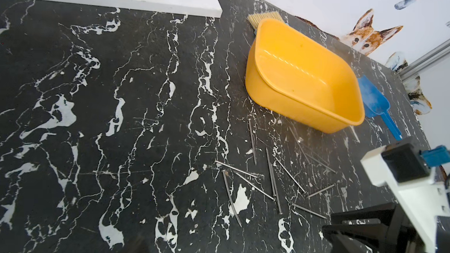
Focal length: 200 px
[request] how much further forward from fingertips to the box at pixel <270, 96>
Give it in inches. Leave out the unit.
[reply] 9.6
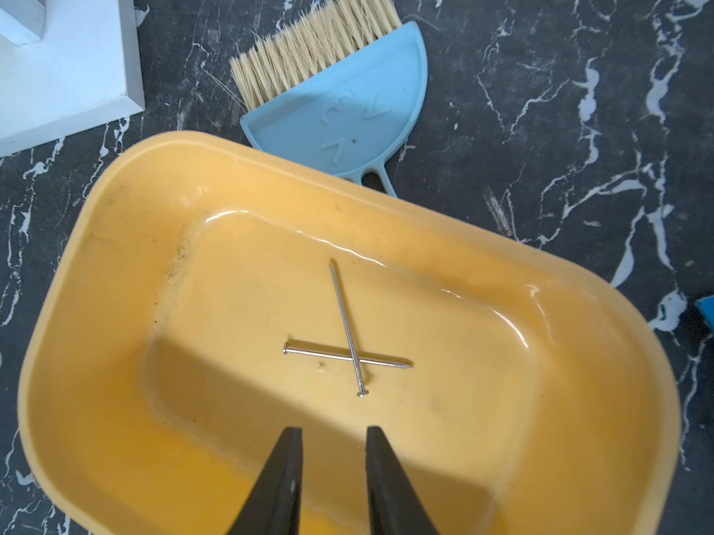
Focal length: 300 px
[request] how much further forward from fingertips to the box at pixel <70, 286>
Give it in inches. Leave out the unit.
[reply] 2.4
